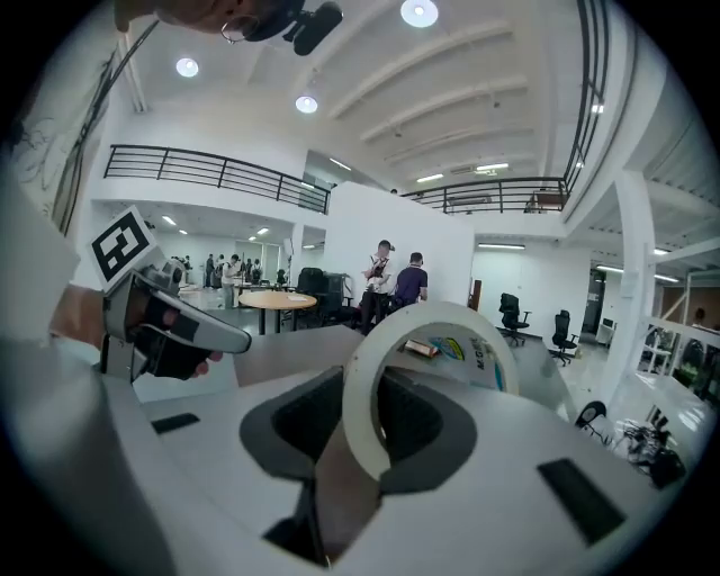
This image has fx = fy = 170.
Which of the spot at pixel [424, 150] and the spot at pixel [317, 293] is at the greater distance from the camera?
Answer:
the spot at pixel [424, 150]
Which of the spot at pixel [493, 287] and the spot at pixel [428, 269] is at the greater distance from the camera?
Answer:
the spot at pixel [493, 287]
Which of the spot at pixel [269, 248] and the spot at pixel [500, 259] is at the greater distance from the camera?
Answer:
the spot at pixel [269, 248]
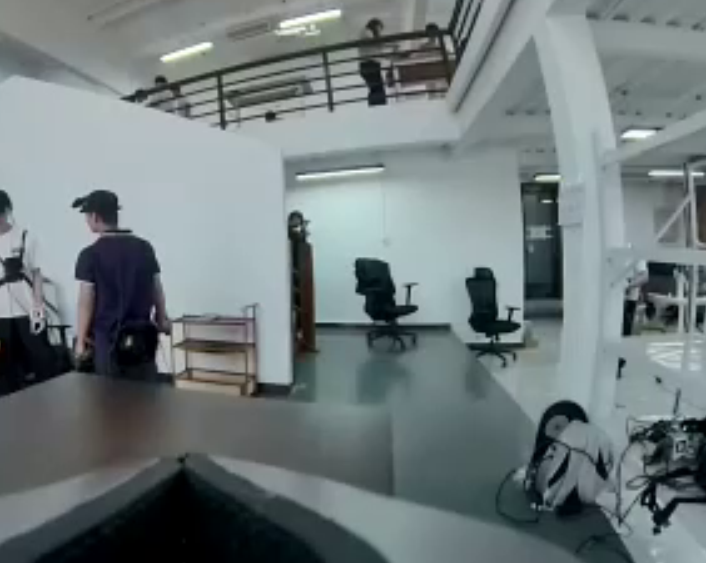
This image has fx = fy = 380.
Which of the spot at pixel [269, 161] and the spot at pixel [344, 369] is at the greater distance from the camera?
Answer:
the spot at pixel [344, 369]
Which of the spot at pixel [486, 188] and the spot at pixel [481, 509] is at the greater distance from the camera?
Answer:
the spot at pixel [486, 188]
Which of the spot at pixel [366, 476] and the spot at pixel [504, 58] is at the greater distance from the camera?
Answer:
the spot at pixel [504, 58]
